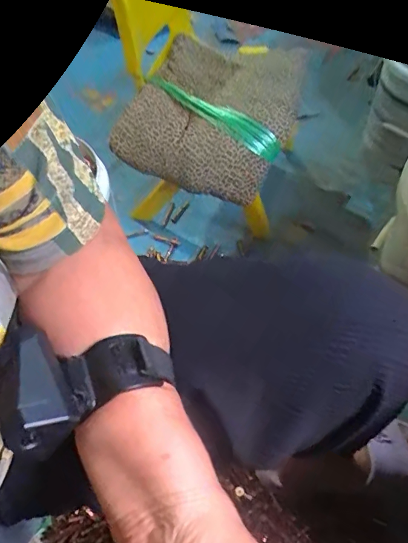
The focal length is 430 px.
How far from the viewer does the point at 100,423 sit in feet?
0.774

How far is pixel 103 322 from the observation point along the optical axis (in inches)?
10.13

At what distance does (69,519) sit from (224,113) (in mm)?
650

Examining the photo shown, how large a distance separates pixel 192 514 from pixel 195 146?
597 mm

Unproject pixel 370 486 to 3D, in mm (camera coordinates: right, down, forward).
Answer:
(249, 322, 645)

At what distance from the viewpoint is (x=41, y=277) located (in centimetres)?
29.5

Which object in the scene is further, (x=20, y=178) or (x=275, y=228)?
(x=275, y=228)

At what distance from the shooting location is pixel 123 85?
0.709 metres

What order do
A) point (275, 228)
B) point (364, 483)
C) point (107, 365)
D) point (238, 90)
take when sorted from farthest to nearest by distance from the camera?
1. point (275, 228)
2. point (238, 90)
3. point (364, 483)
4. point (107, 365)

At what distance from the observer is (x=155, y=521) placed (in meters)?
0.209

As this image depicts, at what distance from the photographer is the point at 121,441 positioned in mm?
229

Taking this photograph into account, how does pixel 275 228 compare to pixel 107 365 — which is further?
pixel 275 228

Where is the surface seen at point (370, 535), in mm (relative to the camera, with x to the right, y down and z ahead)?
(243, 386, 631)

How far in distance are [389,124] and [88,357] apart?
86.9 cm

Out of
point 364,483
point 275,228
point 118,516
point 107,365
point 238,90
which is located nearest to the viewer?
point 118,516

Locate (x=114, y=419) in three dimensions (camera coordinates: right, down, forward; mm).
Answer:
(-48, 80, 233)

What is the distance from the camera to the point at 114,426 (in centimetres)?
23.2

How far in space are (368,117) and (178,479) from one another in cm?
103.8

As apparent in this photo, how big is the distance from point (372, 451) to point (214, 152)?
52.1cm

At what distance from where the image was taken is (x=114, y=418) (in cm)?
23.4

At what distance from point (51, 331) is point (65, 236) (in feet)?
0.203

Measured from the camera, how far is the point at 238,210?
856mm

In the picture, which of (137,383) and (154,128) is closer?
(137,383)
